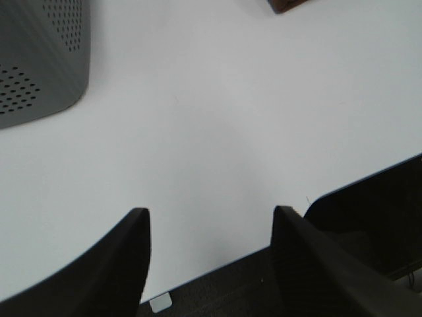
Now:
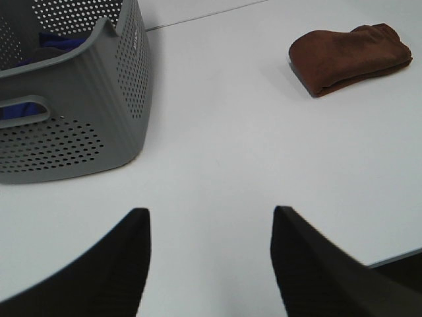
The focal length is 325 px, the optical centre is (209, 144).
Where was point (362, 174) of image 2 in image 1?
[326, 100]
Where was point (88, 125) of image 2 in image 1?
[15, 68]
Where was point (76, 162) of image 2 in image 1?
[11, 110]
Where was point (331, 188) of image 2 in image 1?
[295, 118]
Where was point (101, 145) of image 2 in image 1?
[36, 89]
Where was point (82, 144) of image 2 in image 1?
[13, 91]
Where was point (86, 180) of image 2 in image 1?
[27, 128]
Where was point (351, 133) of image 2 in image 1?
[315, 56]
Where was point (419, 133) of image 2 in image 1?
[383, 52]
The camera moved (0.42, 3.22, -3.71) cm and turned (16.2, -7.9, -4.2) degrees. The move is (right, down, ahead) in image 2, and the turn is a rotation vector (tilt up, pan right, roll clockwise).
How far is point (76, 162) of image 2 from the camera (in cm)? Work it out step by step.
In image 1: (11, 110)
Lens distortion: small
Corrected for the turn = (11, 110) rotated by (-16.2, 7.9, 4.2) degrees = (67, 190)
Parallax in y = 190 − 162 = 28 px
Pixels from centre = 190 − 144 = 46 px
Depth = (focal length × move down − pixels from centre × move ahead) / parallax = (325 × 3.22 − 46 × (-3.71)) / 28 = (1046.5 − (-170.66)) / 28 = 1217.16 / 28 = 43.5 cm
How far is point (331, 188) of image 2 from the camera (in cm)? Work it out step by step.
In image 1: (295, 118)
Lens distortion: small
Corrected for the turn = (295, 118) rotated by (-16.2, 7.9, 4.2) degrees = (346, 221)
Parallax in y = 221 − 188 = 33 px
Pixels from centre = 221 − 144 = 77 px
Depth = (focal length × move down − pixels from centre × move ahead) / parallax = (325 × 3.22 − 77 × (-3.71)) / 33 = (1046.5 − (-285.67)) / 33 = 1332.17 / 33 = 40.4 cm
